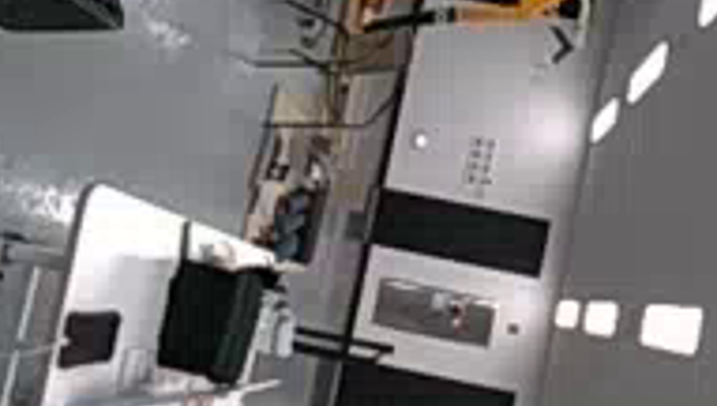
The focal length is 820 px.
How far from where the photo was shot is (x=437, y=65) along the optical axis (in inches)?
329.09

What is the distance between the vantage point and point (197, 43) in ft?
11.035

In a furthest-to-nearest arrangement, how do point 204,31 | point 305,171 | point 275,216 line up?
1. point 305,171
2. point 275,216
3. point 204,31

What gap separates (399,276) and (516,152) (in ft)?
5.693

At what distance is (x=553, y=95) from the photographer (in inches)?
325.22

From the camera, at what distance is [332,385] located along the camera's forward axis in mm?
8295

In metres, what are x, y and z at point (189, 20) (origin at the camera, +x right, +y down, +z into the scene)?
(-0.650, -0.707, 3.245)

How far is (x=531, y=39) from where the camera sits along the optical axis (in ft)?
27.371

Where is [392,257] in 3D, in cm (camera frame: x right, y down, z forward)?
(35.7, 56.0, 827.0)

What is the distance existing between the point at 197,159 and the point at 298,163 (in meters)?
1.713

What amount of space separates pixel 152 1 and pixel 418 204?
5592mm

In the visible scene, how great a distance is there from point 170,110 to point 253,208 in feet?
4.435

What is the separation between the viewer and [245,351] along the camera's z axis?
60.94 inches

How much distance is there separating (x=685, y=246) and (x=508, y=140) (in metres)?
3.445

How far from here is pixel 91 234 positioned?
1162 millimetres

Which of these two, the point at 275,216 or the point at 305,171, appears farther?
the point at 305,171

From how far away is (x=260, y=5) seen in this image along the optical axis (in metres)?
4.078

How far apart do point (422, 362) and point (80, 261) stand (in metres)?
7.337

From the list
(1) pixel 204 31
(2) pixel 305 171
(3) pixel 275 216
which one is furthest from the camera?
(2) pixel 305 171

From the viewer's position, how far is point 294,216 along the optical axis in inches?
209.36

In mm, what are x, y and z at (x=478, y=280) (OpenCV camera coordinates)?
(1233, 788, 8203)
